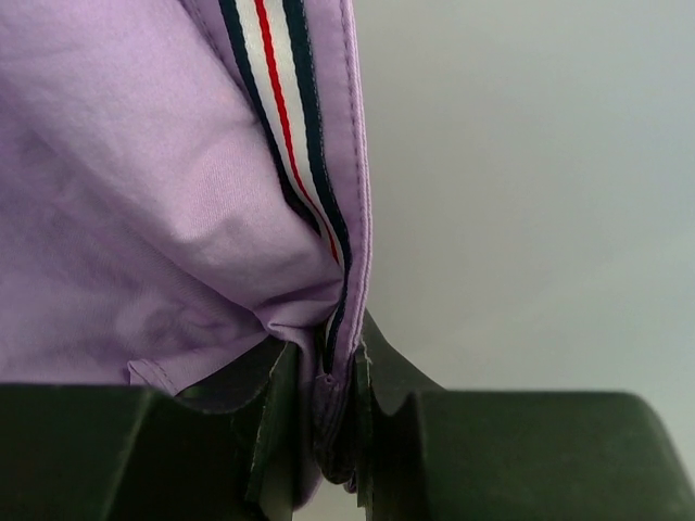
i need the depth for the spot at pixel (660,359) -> 17.5 cm.
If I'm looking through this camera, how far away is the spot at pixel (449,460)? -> 3.0 cm.
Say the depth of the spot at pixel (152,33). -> 11.2 cm.
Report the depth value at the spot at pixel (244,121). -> 12.3 cm.
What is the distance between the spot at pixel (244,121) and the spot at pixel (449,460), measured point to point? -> 11.5 cm.
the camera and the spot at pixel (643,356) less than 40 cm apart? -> Yes.
